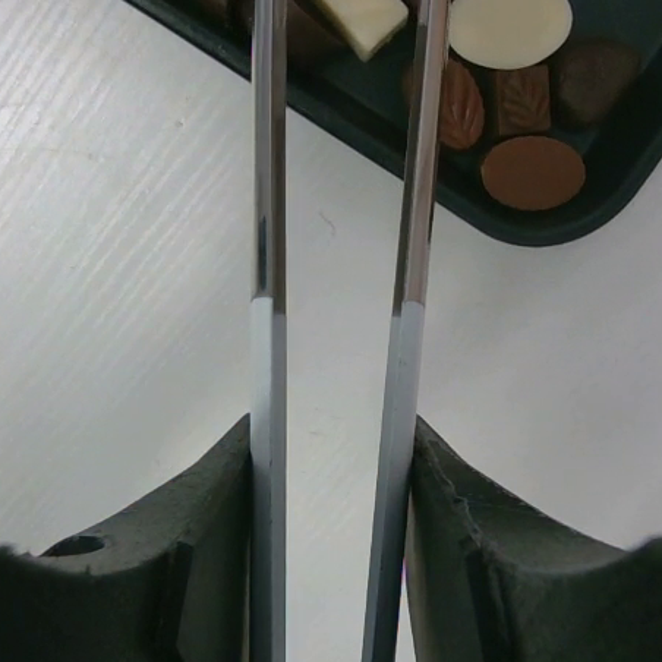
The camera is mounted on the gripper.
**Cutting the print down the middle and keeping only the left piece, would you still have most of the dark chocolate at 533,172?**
no

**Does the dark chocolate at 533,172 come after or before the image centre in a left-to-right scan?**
after

